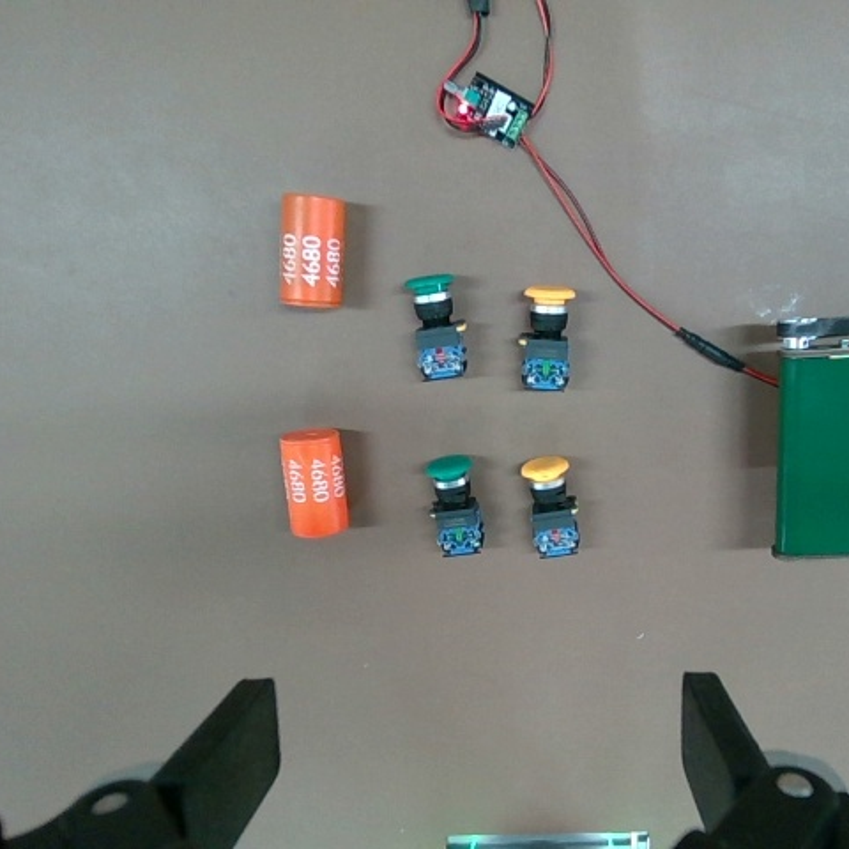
Question: Vertical misalignment, gripper frame, to the small circuit board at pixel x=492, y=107: how much and which way in cm? Return JSON. Use signs: + is down.
Answer: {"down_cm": -26.9}

Question: Quick check: fingertips to the green-capped button at pixel x=448, y=467, along the approach axis, how far in cm? Return JSON.
Answer: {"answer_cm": 38.6}

Question: how much further forward from the jaw tips to the small circuit board
Answer in cm. Return JSON.
Answer: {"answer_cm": 36.0}

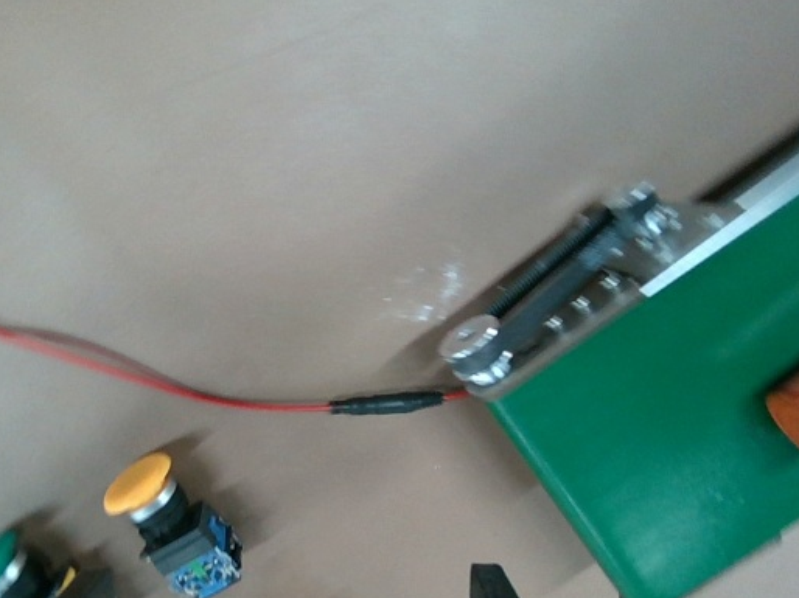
Question: Quick check: fingertips to the yellow button at pixel x=140, y=483, along the approach axis, how far in cm? Return JSON.
Answer: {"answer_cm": 13.7}

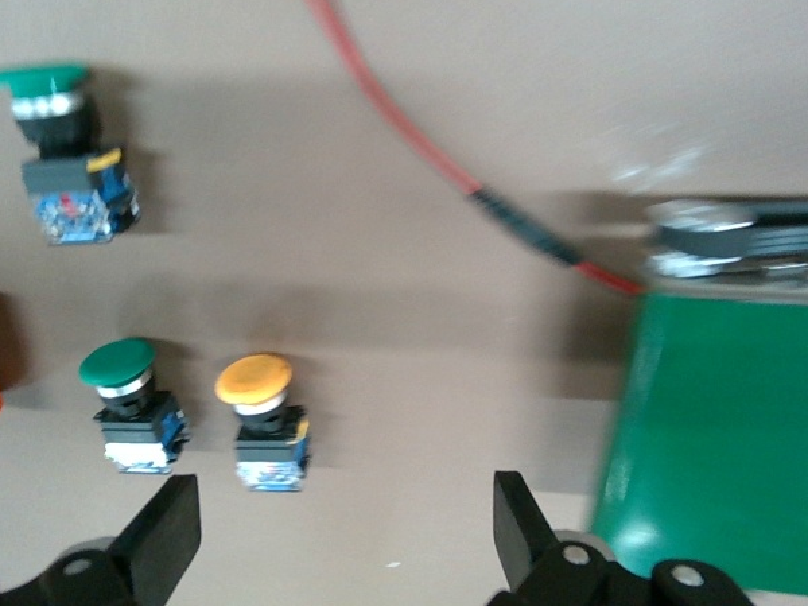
Question: Quick check: fingertips to the green-capped button at pixel x=28, y=81, along the approach axis, how far in cm? Return JSON.
Answer: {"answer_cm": 6.2}

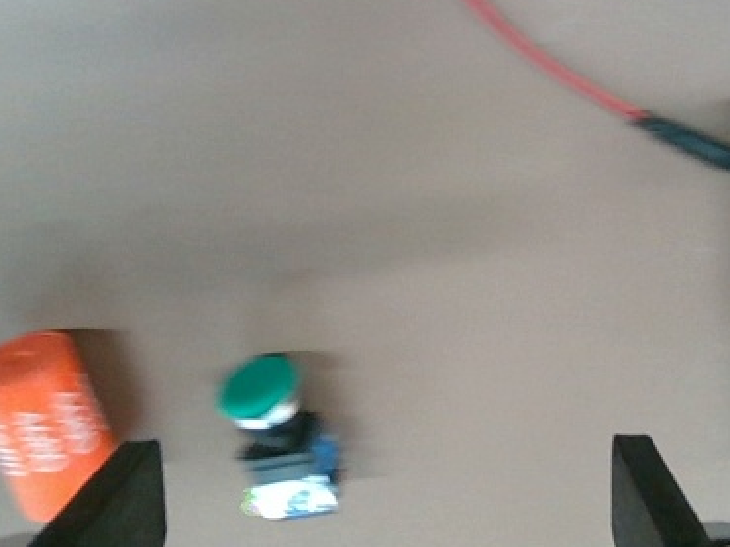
Question: Quick check: fingertips to the orange cylinder, along the approach axis, how far in cm? Return JSON.
Answer: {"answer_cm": 17.3}

